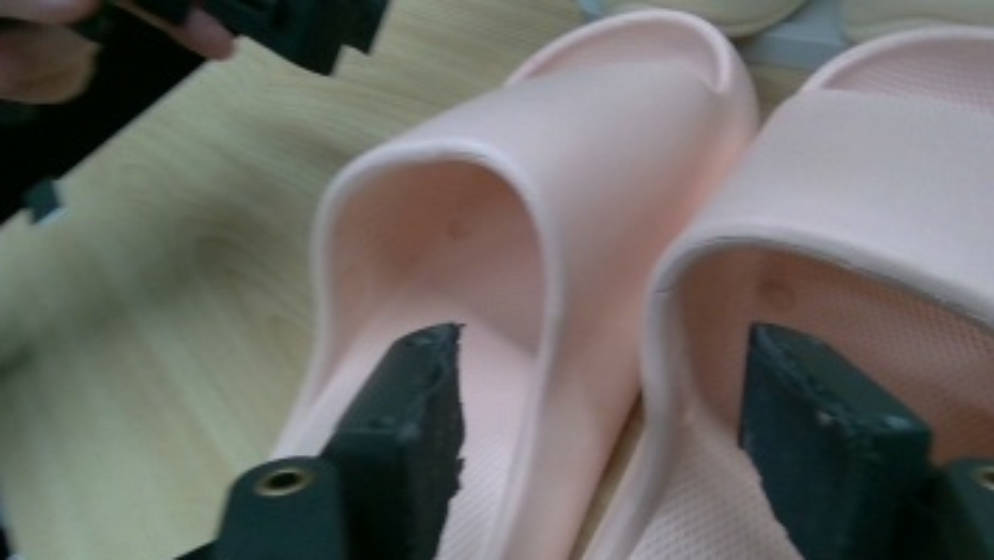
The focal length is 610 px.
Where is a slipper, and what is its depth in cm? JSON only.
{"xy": [499, 223], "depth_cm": 20.8}
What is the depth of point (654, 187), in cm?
16.2
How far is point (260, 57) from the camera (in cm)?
39.4
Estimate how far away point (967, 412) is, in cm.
14.9
